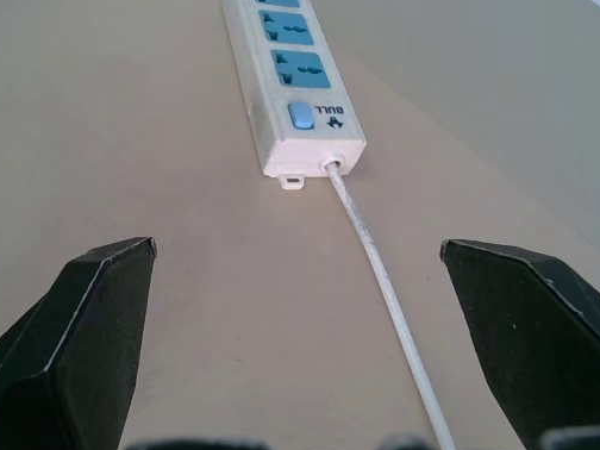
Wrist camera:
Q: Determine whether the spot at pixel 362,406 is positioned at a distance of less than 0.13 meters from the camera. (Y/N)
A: N
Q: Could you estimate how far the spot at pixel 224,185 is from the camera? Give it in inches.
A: The spot at pixel 224,185 sits 11.5 inches from the camera.
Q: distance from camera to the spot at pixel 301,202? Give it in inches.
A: Looking through the camera, the spot at pixel 301,202 is about 11.9 inches away.
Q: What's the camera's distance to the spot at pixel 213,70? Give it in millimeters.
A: From the viewpoint of this photo, the spot at pixel 213,70 is 343 millimeters away.
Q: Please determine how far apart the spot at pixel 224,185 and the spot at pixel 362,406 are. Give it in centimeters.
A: The actual distance between the spot at pixel 224,185 and the spot at pixel 362,406 is close to 15.0 centimeters.
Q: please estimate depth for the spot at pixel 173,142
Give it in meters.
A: Measured from the camera, the spot at pixel 173,142 is 0.298 meters away.
